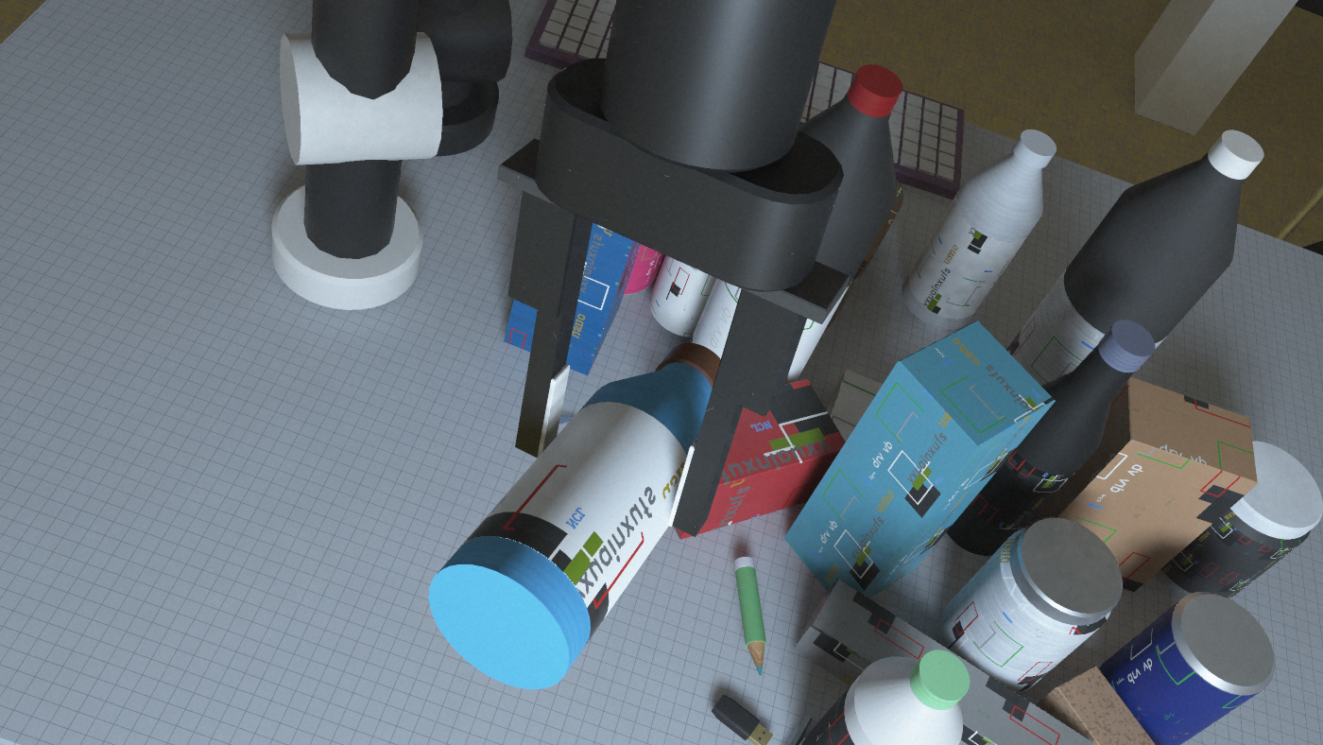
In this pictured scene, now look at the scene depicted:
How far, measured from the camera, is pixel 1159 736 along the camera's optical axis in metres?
0.867

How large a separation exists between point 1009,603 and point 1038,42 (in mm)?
2437

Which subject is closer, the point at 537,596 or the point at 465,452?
the point at 537,596

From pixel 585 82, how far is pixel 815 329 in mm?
525

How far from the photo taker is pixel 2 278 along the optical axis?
892 mm

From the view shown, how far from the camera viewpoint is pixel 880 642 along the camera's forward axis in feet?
2.776

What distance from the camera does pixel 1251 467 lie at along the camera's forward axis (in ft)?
2.830

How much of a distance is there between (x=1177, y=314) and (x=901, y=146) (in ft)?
1.302

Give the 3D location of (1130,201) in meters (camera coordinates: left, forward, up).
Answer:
(-0.327, 0.874, 0.119)

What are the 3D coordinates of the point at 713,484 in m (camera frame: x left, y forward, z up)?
(-0.019, 0.460, -0.041)

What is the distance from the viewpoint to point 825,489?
86.3 cm

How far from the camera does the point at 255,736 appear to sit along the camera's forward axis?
0.744 meters

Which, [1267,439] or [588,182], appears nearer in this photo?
[588,182]

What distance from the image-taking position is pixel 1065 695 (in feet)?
2.818

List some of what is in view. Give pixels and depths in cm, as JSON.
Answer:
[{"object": "jar", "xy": [1033, 602], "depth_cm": 80.4}]

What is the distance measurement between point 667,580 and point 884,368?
0.294 meters

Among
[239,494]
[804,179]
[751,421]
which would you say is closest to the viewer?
[804,179]

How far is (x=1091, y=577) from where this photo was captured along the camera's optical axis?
2.670 ft
